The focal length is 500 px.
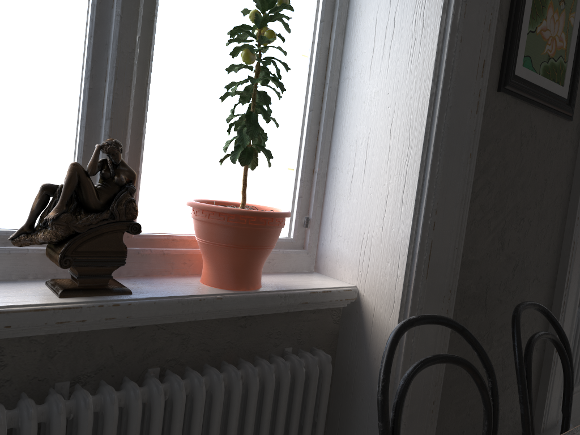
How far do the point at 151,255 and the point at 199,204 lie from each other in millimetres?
206

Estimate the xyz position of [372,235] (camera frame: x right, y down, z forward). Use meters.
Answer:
(0.18, 0.05, 1.45)

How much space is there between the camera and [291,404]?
1.35 meters

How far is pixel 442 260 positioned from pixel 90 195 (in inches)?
36.4

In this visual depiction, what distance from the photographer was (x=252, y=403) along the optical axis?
4.01 feet

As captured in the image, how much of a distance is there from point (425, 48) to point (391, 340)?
77 centimetres

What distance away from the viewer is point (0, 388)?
0.96m

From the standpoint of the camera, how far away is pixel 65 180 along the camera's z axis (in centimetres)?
100

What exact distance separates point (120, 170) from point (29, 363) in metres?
0.43

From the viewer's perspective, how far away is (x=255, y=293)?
1.26 metres

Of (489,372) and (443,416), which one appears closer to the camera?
(489,372)

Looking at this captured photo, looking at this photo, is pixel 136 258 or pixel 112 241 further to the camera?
pixel 136 258

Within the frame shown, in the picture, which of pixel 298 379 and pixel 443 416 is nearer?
pixel 298 379

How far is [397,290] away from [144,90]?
0.84m

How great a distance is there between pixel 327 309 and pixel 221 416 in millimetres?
456

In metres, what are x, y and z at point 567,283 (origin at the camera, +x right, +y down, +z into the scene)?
(1.01, 0.26, 1.98)

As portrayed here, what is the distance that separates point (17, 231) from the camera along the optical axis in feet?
3.33

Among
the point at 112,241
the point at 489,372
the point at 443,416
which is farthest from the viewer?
the point at 443,416

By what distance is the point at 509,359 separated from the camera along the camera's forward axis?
71.7 inches

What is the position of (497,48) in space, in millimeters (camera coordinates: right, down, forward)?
(556, -506, 1500)

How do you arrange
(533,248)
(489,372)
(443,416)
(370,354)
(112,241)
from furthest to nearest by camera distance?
(533,248) → (443,416) → (370,354) → (489,372) → (112,241)

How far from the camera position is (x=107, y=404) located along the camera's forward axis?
39.5 inches

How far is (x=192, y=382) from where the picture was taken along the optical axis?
114 centimetres
